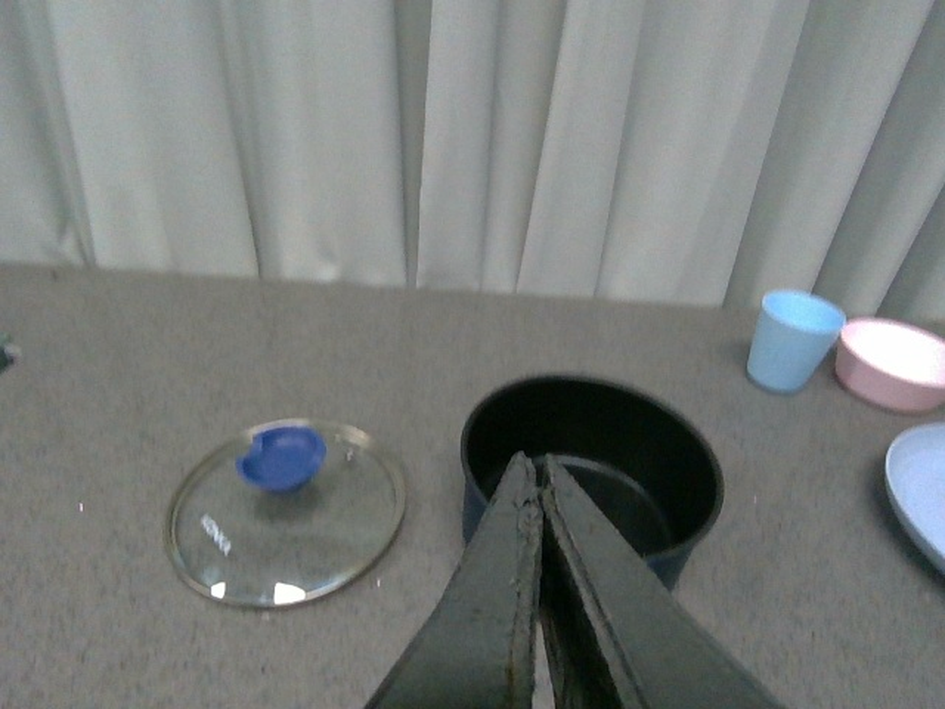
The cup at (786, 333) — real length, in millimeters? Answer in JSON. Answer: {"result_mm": 107}
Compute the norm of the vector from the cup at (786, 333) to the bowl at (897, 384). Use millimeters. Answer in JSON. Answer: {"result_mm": 122}
